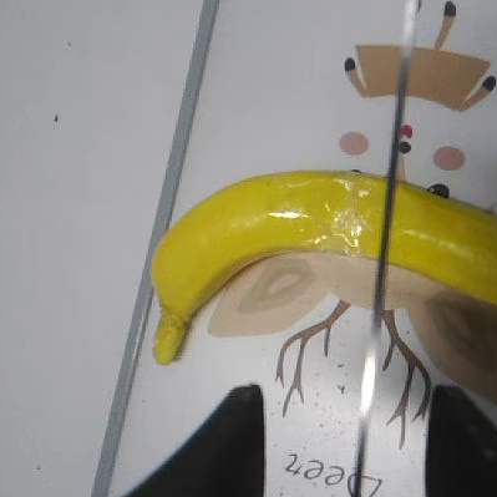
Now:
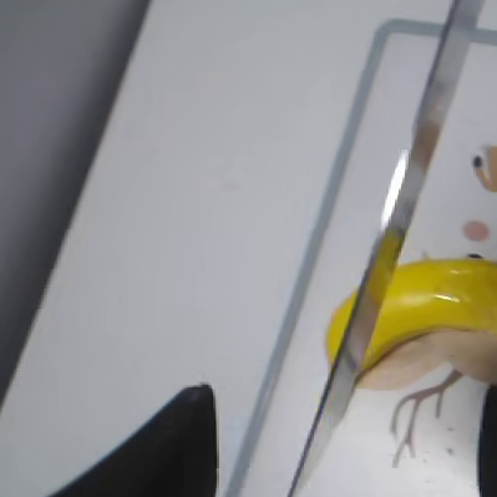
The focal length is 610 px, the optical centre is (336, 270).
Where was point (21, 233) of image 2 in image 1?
out of view
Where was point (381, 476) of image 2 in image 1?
[271, 426]
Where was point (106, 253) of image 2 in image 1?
out of view
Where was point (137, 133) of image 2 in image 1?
out of view
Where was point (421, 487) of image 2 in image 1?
[315, 433]
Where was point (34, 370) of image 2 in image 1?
out of view
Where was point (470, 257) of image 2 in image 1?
[348, 173]
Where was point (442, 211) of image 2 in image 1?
[314, 123]
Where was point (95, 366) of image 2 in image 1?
out of view
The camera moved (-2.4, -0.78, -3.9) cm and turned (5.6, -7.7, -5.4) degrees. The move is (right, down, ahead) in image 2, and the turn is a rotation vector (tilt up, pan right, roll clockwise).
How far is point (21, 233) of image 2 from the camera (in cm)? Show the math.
Same point in image 1: out of view, so can't triangulate
Depth ≈ 44.7 cm
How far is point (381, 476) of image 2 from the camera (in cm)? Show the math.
Same point in image 1: (271, 426)
Lens distortion: small
Without the rotation = (271, 426) rotated by (-5.6, 7.7, 5.4) degrees = (335, 487)
Disparity in x = 335 - 381 = -46 px
Pixels from centre = 335 - 336 = -1 px
Depth = (focal length * move right - pixels from centre * move ahead) / disparity = (610 * (-2.4) - (-1) * (-3.9)) / (-46) = (-1464 - 3.9) / (-46) = -1467.9 / (-46) = 31.9 cm
